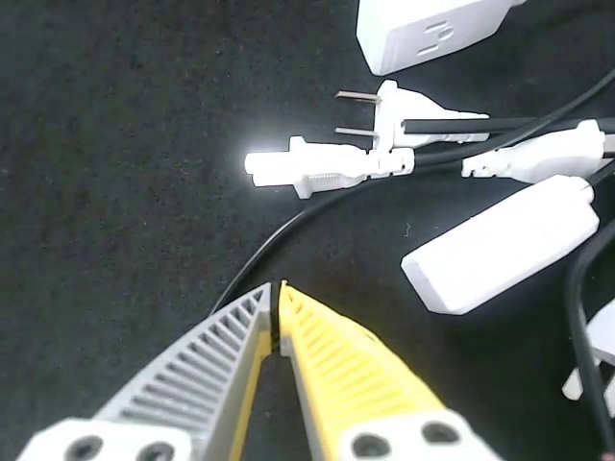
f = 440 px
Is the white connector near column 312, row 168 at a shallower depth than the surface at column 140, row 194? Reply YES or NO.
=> YES.
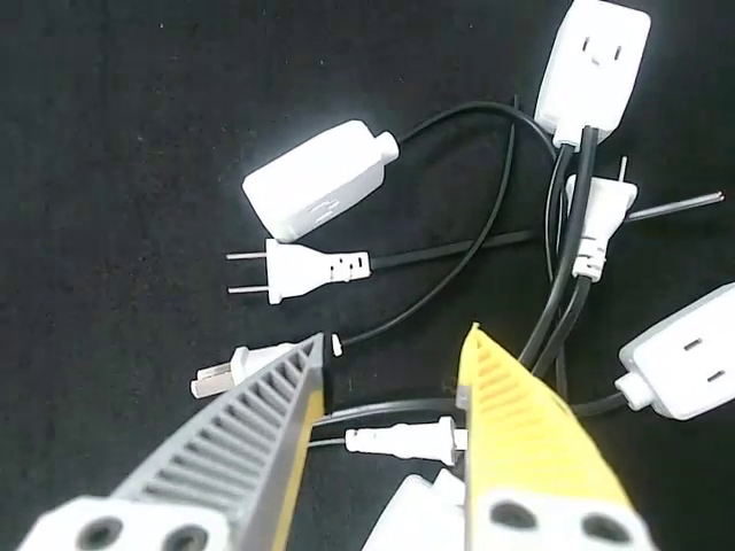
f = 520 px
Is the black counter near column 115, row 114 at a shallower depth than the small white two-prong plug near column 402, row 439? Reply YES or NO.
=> NO.
